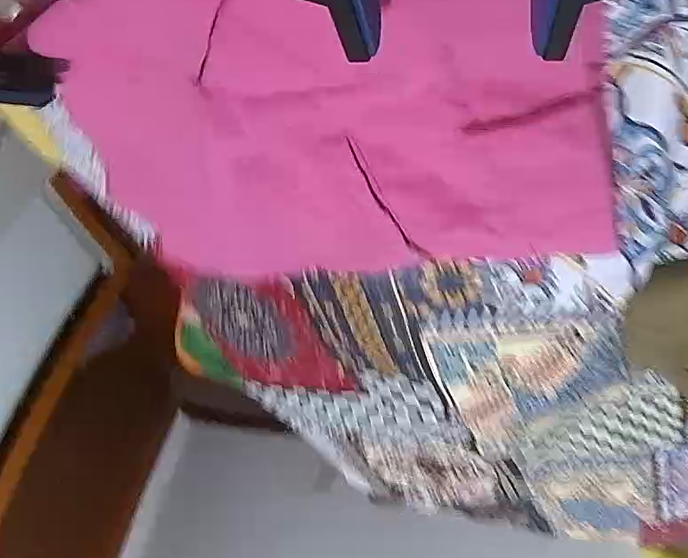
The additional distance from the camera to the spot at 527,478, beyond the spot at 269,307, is 14.1cm.
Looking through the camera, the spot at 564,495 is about 66.0cm away.
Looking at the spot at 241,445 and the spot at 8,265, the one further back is the spot at 241,445.
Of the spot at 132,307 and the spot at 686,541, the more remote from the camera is the spot at 132,307.
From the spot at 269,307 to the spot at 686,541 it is 73.4cm.
